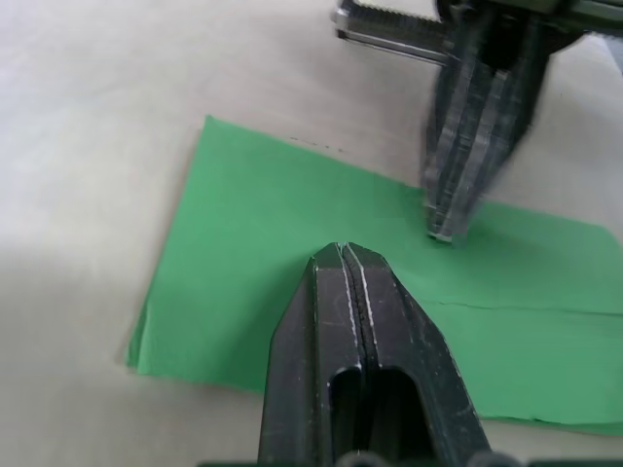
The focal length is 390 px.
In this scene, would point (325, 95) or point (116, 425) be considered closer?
point (116, 425)

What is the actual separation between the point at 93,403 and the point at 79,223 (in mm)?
44

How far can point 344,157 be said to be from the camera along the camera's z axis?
0.424 feet

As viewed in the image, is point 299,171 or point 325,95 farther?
point 325,95

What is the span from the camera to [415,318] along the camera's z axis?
0.07 meters

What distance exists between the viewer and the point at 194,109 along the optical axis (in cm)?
12.7

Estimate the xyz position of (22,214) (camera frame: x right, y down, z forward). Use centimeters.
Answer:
(-7.3, -0.5, 9.5)

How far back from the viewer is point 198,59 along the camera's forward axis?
14.3 centimetres

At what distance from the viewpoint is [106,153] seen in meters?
0.11

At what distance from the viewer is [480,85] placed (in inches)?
4.24

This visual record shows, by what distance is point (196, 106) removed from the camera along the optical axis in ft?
0.42

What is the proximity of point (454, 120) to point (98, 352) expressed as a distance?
0.11 meters

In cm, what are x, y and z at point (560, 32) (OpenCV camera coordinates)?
(7.3, -5.9, 11.1)

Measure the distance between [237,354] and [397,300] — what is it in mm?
40

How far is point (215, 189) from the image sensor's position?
0.356 ft

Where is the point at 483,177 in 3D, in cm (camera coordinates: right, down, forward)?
(4.7, -1.5, 10.5)

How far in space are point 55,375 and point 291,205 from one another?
0.226ft

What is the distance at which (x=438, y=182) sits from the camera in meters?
0.11

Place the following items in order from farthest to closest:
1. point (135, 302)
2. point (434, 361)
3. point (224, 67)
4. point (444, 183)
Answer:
point (224, 67)
point (444, 183)
point (135, 302)
point (434, 361)

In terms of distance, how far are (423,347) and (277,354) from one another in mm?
24

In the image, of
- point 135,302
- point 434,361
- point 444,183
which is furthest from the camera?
point 444,183

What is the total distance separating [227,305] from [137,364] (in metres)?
0.02

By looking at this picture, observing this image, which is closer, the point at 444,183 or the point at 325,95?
the point at 444,183
